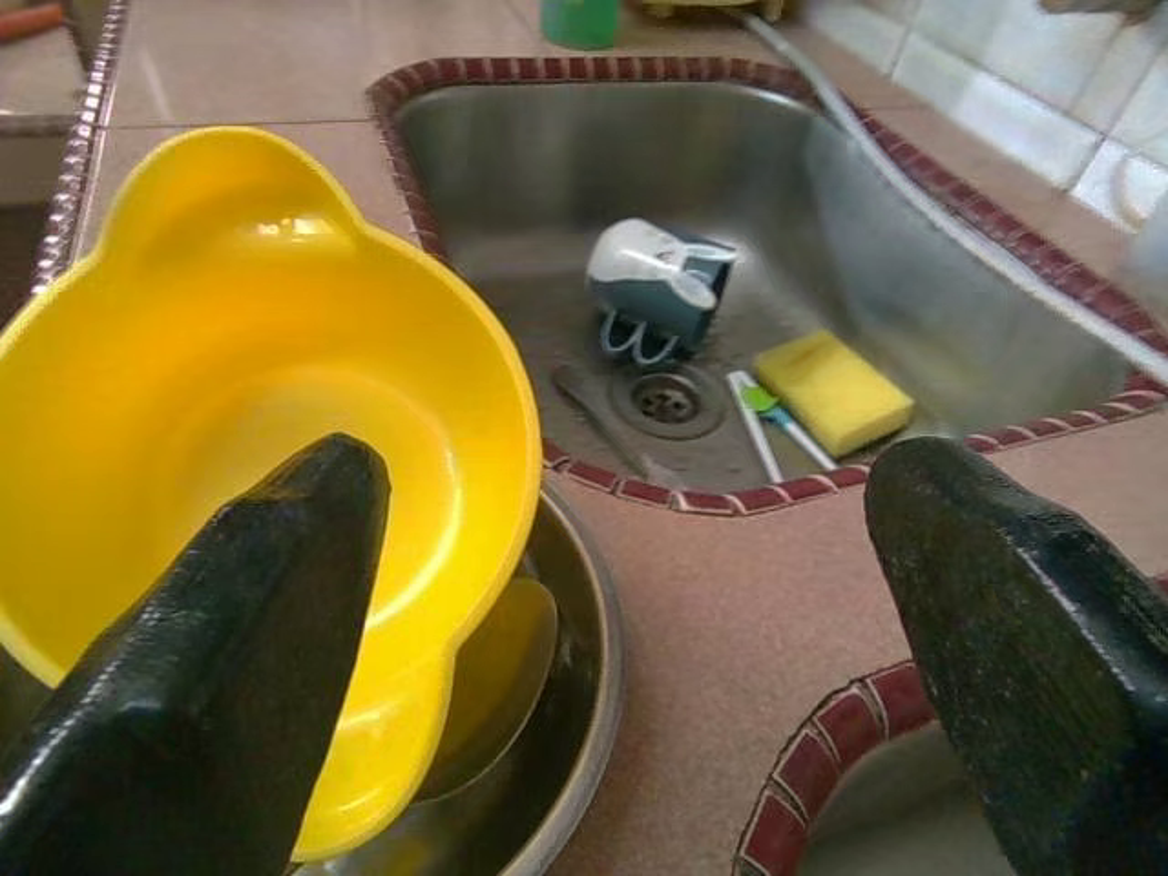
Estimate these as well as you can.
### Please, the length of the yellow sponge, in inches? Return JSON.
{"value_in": 3.8}

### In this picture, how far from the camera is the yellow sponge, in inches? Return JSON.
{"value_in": 19.5}

